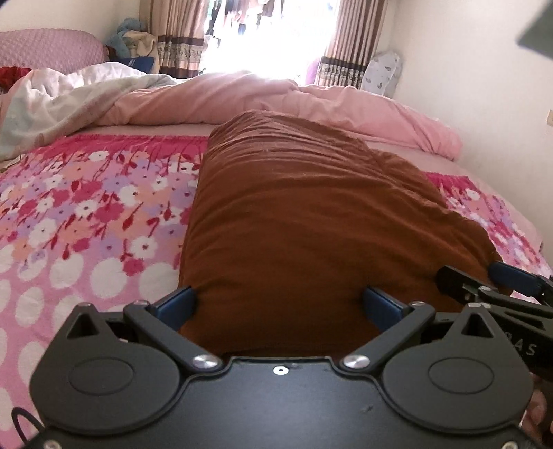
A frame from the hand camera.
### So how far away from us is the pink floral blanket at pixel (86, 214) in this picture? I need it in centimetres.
26.5 centimetres

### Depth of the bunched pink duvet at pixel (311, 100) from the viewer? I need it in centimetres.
76.7 centimetres

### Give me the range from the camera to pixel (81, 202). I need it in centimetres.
27.8 centimetres

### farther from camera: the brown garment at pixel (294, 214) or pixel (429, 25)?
pixel (429, 25)

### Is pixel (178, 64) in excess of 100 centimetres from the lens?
yes

